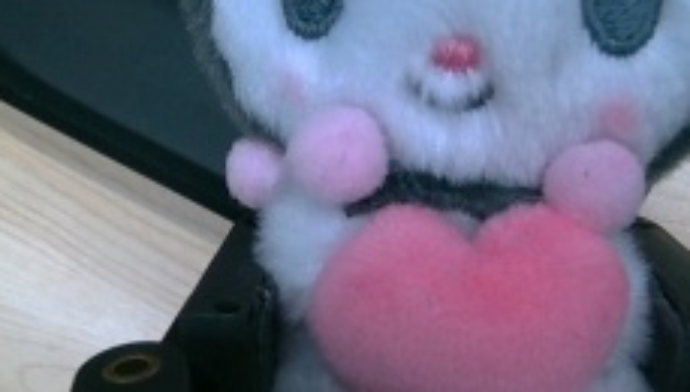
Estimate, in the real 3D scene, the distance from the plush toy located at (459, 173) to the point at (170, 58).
About 20.0 centimeters.
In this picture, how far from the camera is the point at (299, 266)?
About 8.4 centimeters.
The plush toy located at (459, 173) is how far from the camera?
About 7.9 centimeters.
